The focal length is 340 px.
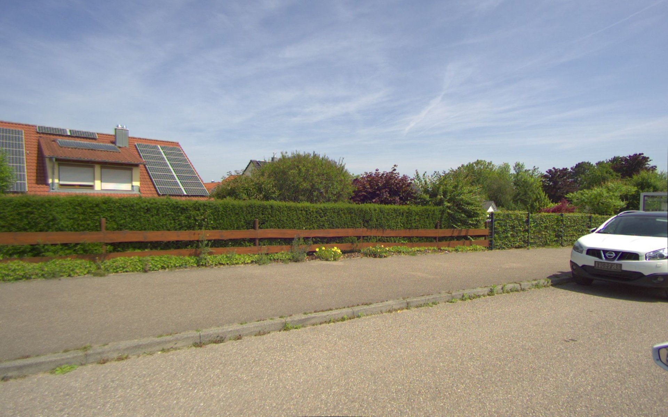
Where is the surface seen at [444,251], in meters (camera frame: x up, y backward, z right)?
(-1.18, -10.46, 3.31)

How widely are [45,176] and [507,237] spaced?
21.7 m

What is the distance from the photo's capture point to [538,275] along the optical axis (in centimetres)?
746

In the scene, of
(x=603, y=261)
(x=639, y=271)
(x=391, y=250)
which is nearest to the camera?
(x=639, y=271)

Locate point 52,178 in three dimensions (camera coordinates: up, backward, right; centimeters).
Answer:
(157, -1702, -1412)

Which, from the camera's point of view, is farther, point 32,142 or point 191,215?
point 32,142

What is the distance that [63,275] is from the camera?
5.71 meters

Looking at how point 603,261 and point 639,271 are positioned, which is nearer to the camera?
point 639,271

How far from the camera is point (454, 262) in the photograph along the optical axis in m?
8.48

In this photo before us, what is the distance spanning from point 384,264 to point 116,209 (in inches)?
218

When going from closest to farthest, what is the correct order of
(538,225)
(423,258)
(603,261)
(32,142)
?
(603,261)
(423,258)
(538,225)
(32,142)

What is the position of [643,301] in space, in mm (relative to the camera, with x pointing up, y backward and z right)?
(-1513, -5971, 5342)

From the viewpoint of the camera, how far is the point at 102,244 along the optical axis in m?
6.29

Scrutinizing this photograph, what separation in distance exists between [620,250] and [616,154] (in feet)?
246

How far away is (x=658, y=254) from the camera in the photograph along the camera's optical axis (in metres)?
6.22

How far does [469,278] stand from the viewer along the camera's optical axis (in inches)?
271

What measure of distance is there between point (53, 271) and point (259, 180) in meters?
4.80

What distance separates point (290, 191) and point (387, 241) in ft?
10.2

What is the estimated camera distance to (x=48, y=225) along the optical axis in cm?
599

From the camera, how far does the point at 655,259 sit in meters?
6.12

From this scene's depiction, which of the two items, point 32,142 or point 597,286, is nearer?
point 597,286

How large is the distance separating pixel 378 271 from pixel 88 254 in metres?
5.44

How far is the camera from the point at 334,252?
8.52 meters
